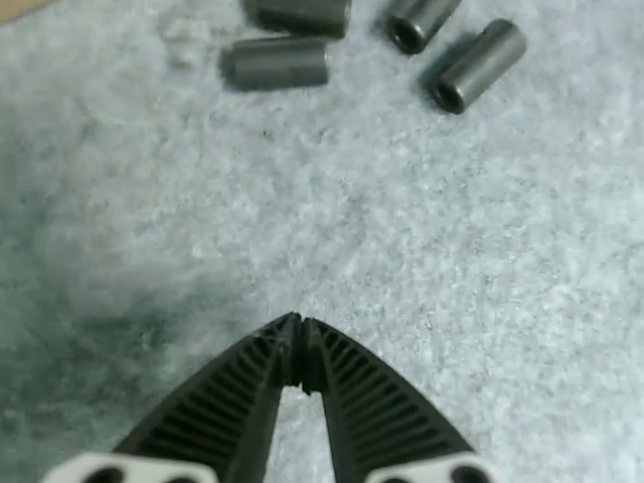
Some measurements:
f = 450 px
does the sleeves near (x=277, y=63) sit further than 34 cm away from the lens
1. Yes 2. No
=> 2.
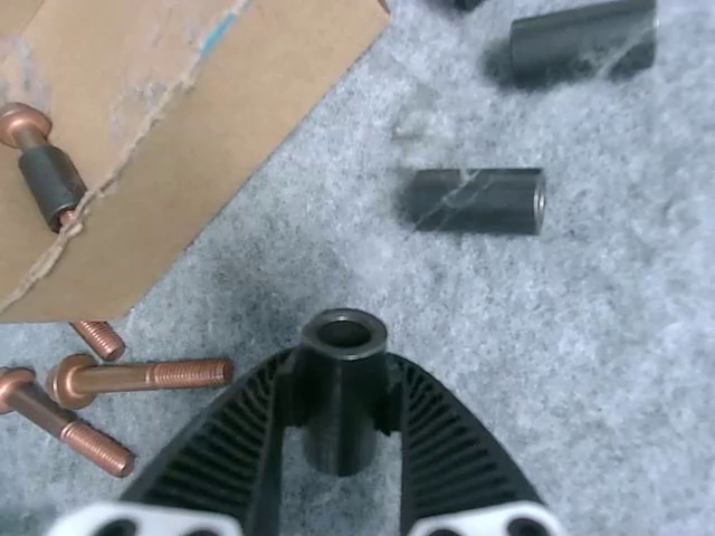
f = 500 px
does the black sleeve near (x=341, y=390) sit further than 8 cm away from the lens
1. No 2. Yes
=> 2.
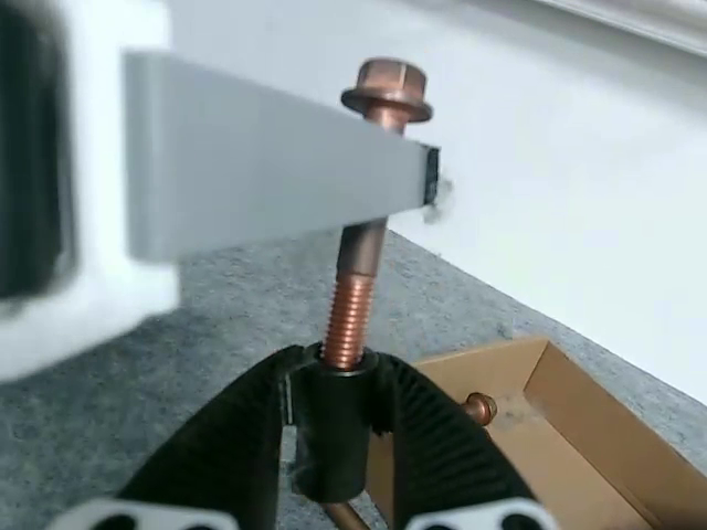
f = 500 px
does point (x=562, y=32) sit further than 18 cm away from the lens
1. No 2. Yes
=> 2.
